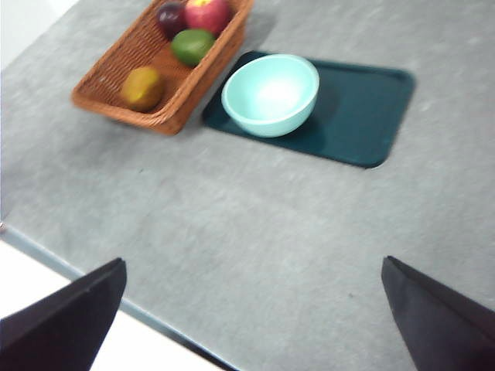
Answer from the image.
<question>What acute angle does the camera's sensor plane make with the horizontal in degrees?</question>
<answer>35°</answer>
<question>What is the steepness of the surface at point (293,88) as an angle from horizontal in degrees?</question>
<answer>51°</answer>
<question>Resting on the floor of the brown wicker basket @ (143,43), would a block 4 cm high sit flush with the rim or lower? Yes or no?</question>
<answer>Yes</answer>
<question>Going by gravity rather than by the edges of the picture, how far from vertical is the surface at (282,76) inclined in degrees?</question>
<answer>31°</answer>
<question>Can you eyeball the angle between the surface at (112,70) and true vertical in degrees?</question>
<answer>19°</answer>
